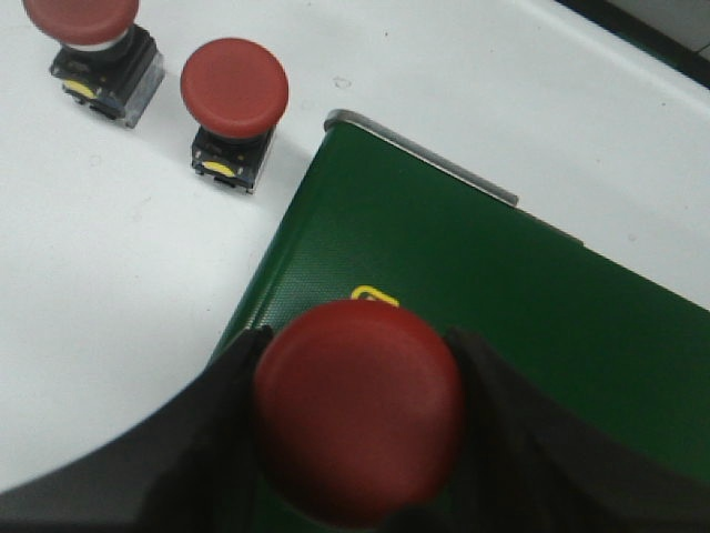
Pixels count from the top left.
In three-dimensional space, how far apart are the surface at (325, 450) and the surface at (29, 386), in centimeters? 19 cm
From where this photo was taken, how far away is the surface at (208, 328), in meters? 0.25 m
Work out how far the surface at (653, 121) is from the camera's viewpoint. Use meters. 0.32 m
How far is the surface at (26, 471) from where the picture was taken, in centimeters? 22 cm
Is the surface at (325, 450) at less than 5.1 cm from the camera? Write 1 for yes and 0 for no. 0
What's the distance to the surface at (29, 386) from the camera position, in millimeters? 229 mm
